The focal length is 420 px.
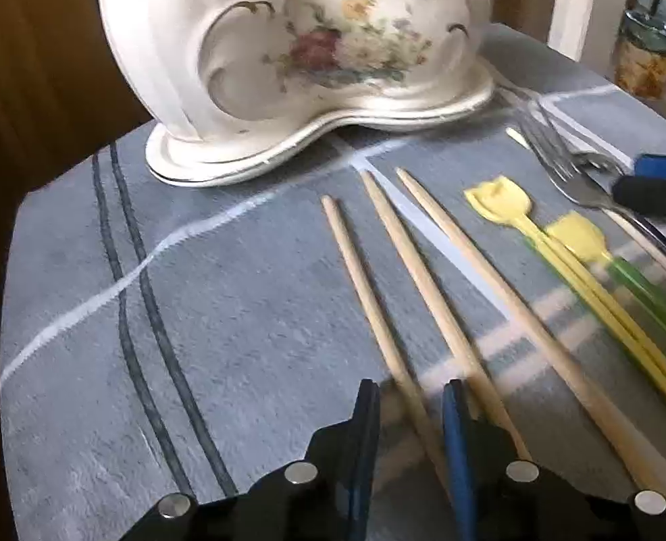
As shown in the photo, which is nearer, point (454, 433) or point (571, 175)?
point (454, 433)

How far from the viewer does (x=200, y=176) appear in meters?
0.176

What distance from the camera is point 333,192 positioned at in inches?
7.44

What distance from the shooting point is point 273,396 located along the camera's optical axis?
0.437 feet

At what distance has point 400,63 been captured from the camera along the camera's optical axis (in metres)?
0.161

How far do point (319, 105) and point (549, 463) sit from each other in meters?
0.172

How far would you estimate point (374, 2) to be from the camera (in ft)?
0.449

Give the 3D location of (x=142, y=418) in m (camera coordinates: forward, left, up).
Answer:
(0.133, 0.071, -0.051)

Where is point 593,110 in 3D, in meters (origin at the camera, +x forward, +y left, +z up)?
(0.214, -0.161, 0.107)

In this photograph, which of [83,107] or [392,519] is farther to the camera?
[83,107]

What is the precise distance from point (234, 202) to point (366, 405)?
0.125 m

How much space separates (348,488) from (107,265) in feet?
0.535

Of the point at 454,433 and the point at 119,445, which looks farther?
the point at 119,445

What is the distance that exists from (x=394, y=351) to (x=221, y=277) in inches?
3.03

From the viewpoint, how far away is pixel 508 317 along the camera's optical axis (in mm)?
138

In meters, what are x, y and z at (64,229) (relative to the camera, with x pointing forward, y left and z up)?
(0.206, 0.159, 0.026)

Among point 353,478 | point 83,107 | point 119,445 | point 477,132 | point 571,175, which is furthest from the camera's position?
point 83,107

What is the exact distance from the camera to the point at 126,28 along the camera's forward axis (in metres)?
0.122

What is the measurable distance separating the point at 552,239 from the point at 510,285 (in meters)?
0.030

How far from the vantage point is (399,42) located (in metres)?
0.150

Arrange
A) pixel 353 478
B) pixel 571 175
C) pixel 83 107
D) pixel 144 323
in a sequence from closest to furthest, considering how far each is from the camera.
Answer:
pixel 353 478
pixel 144 323
pixel 571 175
pixel 83 107

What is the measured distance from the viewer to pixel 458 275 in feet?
0.500

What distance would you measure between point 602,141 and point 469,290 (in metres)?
0.140
